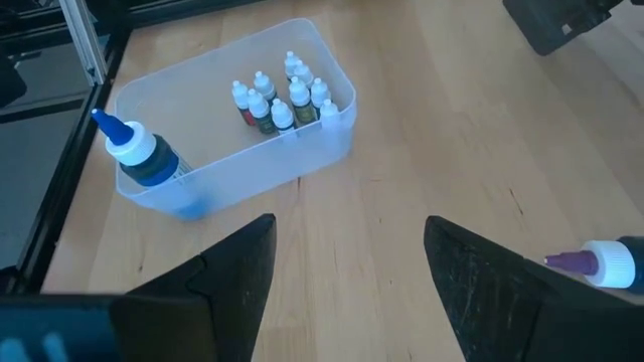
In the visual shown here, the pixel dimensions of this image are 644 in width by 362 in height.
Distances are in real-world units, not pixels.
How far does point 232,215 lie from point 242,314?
8.26 inches

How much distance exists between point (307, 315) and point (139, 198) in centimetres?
14.5

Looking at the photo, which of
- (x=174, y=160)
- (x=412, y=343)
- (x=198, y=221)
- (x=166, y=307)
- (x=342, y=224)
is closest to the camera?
(x=166, y=307)

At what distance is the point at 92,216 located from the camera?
0.306 metres

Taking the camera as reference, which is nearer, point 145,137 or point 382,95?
point 145,137

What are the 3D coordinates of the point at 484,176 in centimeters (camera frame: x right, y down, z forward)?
(13.0, -0.2, 25.8)

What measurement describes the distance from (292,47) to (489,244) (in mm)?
288

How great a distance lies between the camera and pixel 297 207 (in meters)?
0.273

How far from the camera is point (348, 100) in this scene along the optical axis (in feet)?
0.812

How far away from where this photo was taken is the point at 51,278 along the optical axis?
0.279 meters

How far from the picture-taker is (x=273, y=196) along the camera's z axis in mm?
282

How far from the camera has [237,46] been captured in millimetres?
300

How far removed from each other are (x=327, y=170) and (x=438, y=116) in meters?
0.113

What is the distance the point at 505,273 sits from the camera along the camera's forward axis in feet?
0.218

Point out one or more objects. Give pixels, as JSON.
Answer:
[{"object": "clear tray", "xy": [261, 160]}]

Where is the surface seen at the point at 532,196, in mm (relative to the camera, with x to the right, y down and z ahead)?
(160, 13, 243)

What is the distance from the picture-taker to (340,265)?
0.794ft

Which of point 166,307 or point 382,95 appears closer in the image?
point 166,307
